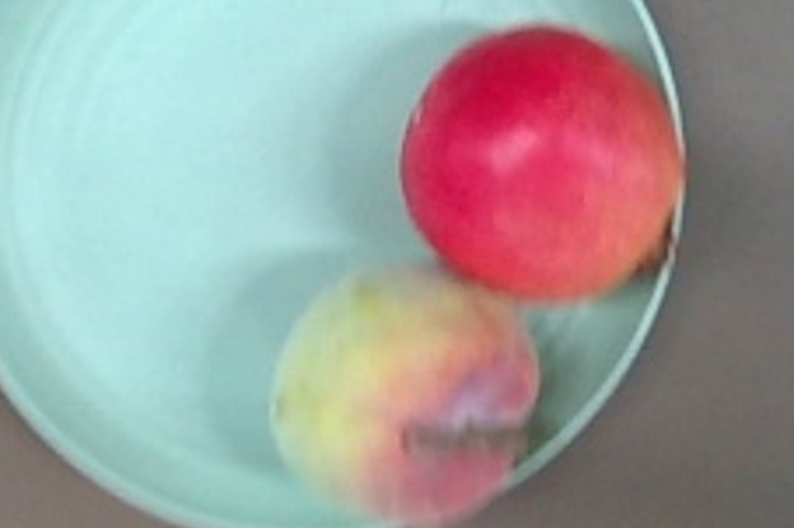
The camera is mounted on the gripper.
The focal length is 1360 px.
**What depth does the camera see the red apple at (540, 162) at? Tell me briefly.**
Maybe 368 millimeters.

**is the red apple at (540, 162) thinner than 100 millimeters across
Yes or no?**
Yes

